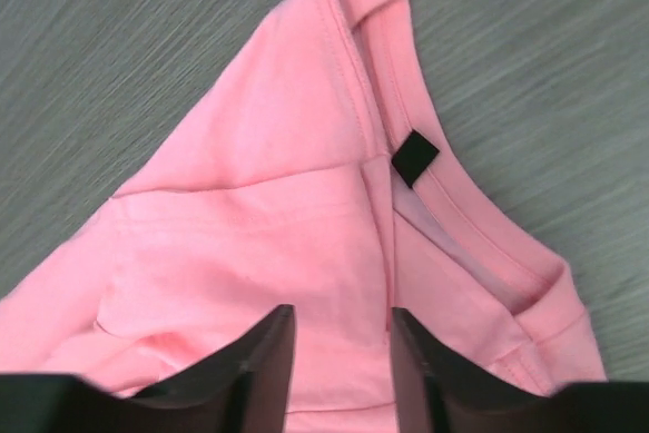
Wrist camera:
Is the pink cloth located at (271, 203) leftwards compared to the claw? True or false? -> True.
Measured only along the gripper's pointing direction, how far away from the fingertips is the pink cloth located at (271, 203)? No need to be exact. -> 4 inches.
